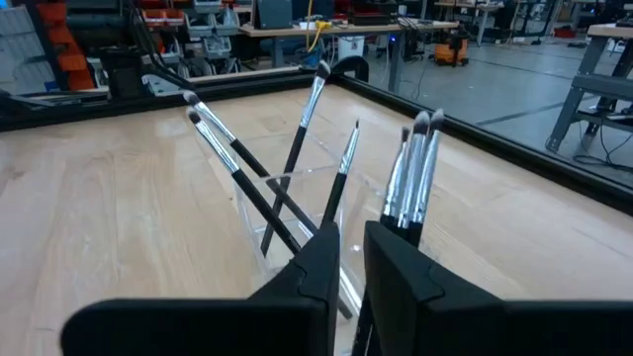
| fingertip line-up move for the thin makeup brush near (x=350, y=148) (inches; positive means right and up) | (+0.3, +0.3) |
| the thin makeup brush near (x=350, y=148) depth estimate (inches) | 7.4 |
